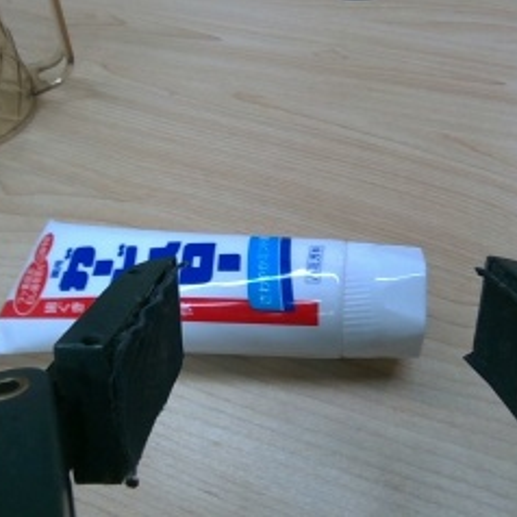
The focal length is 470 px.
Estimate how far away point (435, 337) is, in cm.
17.1
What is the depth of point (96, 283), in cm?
16.1
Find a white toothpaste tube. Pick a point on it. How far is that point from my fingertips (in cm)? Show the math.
Where the fingertips would meet: pixel (325, 283), depth ≈ 11.2 cm
White toothpaste tube: pixel (209, 294), depth ≈ 14.9 cm
Forward = object depth - fingertip depth = 14.9 - 11.2 = 3.7 cm
Right of the fingertips ≈ -3.3 cm
Down from the fingertips ≈ 0.6 cm
Distance = √(forward² + right² + down²) = √(3.7² + (-3.3)² + 0.6²) = 5.0 cm
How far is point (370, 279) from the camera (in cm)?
14.3
